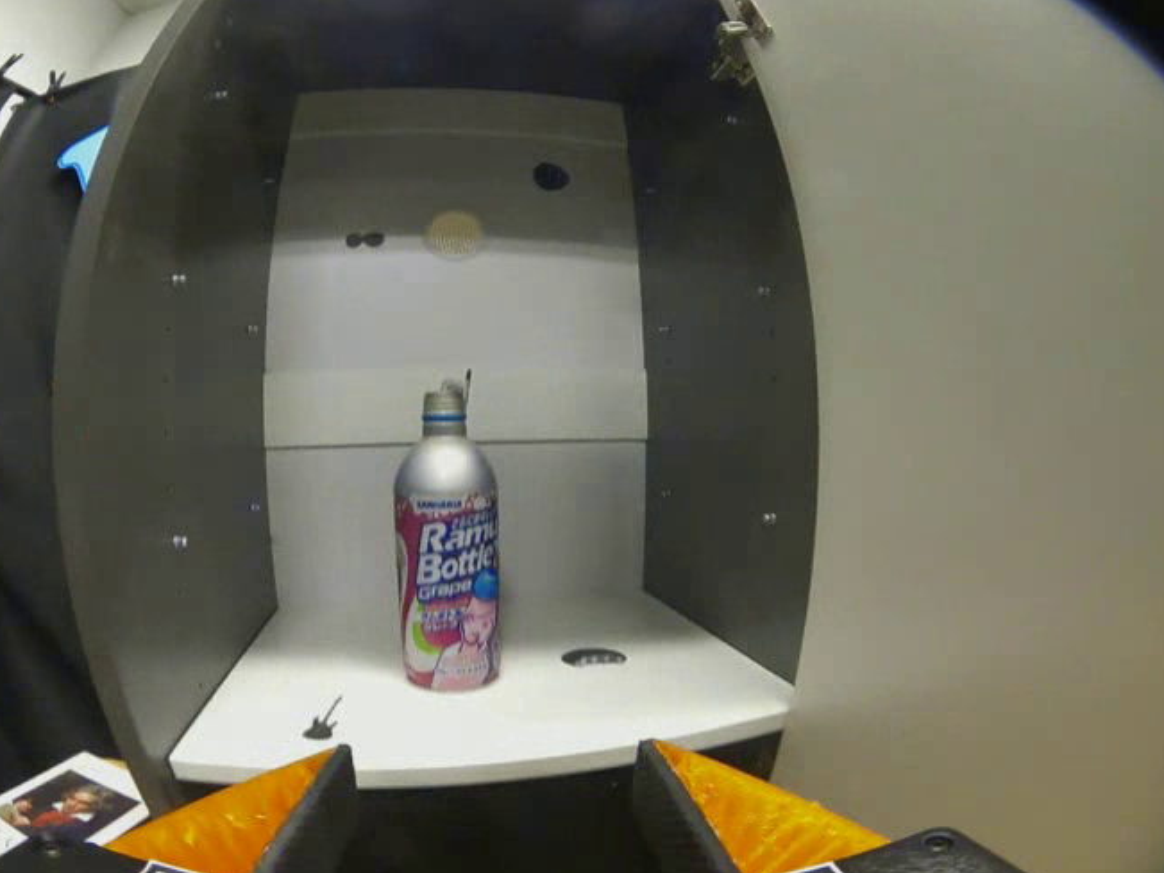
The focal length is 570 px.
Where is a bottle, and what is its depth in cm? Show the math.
Pixel: (442, 485)
Opposite edges: (396, 533), (498, 530)
Size in pixels = √((498 - 396)² + (533 - 530)²) = 102 px
Physical size ≈ 5.6 cm
Distance = focal length · physical size / size in pixels = 570 · 5.6 / 102 = 31.3 cm
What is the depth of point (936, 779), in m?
0.165
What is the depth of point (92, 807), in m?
0.366
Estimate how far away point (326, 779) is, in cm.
11.9
